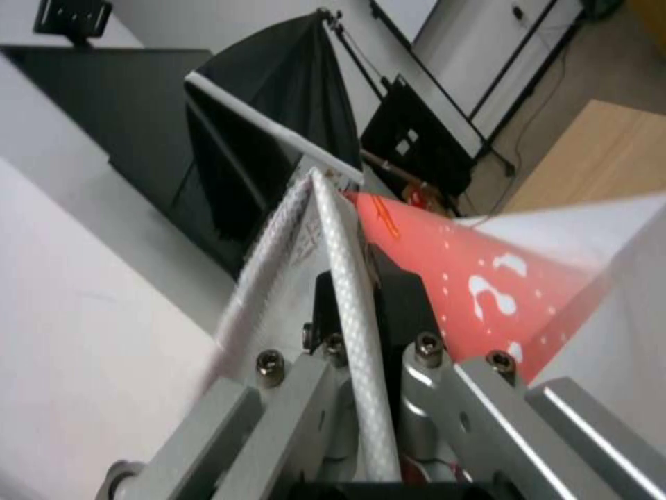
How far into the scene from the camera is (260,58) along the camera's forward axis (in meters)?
1.156

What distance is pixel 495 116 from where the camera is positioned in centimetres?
254.0

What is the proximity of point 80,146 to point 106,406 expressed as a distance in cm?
57.1

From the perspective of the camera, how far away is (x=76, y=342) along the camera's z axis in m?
0.926

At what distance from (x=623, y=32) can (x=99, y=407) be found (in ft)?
9.153

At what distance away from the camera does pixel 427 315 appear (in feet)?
0.357

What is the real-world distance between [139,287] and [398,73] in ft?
7.134

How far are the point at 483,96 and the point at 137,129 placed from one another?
2.425 metres

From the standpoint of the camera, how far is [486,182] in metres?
2.399

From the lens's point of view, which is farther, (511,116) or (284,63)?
(511,116)

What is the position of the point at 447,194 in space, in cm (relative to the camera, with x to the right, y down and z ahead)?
(90.6, -35.4, 268.6)

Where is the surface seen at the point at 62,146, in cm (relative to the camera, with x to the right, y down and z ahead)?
(-74.0, -22.1, 90.6)

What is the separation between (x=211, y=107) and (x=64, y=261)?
21.70 inches

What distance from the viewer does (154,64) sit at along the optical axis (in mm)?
1039

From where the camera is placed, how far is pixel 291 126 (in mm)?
1159

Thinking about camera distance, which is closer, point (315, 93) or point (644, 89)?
point (315, 93)

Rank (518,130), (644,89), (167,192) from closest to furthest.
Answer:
(167,192), (644,89), (518,130)

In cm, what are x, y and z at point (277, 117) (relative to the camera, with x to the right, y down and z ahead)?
(-19.4, -35.3, 115.3)

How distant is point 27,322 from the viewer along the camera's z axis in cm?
91.7

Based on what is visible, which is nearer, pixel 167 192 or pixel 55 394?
pixel 167 192

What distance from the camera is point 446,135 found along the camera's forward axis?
2.550 metres

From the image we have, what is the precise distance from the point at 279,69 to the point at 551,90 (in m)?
1.992

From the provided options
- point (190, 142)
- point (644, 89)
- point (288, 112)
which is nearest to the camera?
point (190, 142)
